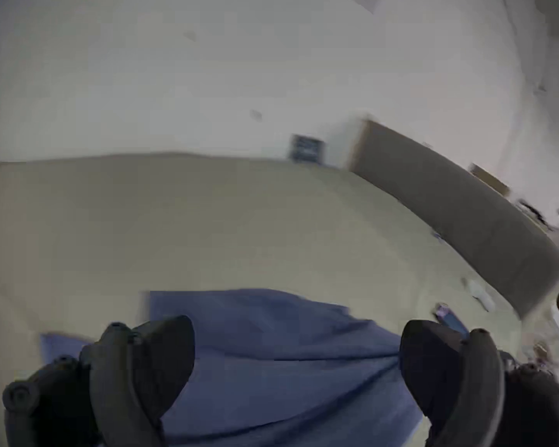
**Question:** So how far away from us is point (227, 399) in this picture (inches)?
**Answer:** Roughly 8.4 inches

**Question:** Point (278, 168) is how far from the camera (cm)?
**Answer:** Roughly 89.9 centimetres

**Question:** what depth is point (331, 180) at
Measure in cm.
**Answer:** Roughly 94.2 centimetres

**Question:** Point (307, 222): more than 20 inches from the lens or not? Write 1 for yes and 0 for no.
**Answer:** 1

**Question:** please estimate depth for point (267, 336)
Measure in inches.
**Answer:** Roughly 12.0 inches

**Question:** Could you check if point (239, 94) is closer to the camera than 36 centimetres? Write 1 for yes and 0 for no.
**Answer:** 0

